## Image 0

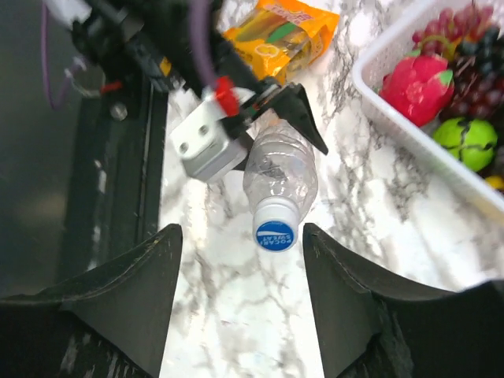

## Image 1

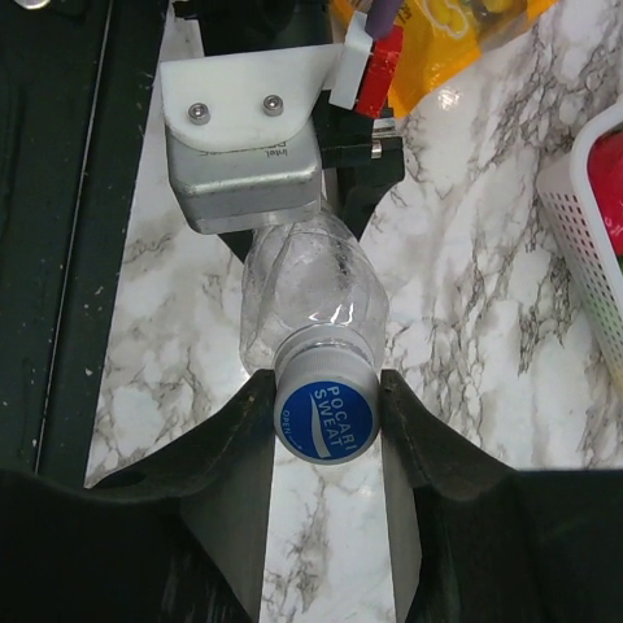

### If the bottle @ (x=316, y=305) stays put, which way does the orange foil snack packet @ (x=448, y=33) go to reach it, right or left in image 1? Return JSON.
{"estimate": "left"}

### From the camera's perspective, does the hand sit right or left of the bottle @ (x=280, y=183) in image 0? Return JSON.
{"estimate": "left"}

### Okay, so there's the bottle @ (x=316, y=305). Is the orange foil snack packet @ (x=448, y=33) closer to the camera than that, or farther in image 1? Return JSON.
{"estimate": "farther"}

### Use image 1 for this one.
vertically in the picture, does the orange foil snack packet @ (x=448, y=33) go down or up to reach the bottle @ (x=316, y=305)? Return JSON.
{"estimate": "down"}

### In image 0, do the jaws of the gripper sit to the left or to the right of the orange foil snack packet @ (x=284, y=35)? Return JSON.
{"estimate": "left"}

